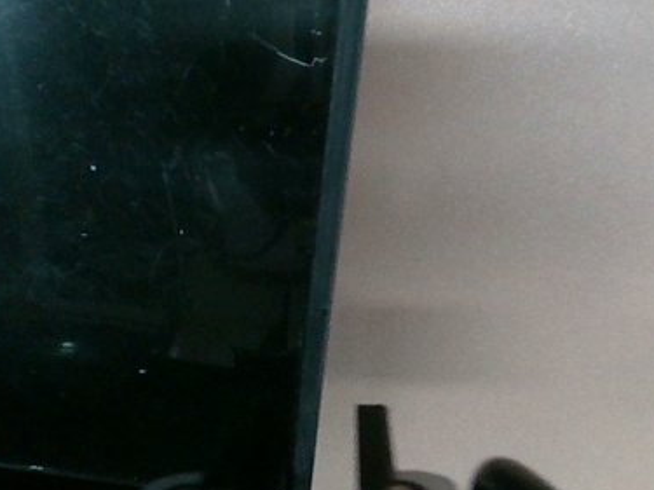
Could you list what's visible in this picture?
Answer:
There is a dark glossy panel with a thin edge, a plain pale pinkish-beige surface, and some dark gripper parts at the bottom.
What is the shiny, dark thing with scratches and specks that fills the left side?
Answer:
A glossy black panel, perhaps a screen
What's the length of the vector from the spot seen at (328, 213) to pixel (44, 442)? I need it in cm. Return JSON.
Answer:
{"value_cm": 17.1}
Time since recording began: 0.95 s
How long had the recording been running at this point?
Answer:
The recording had been running for 0.95 s.
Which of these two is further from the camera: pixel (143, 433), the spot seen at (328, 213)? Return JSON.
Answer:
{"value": "pixel (143, 433)"}
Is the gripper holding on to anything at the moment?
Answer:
No, nothing can be seen in the gripper's grasp.
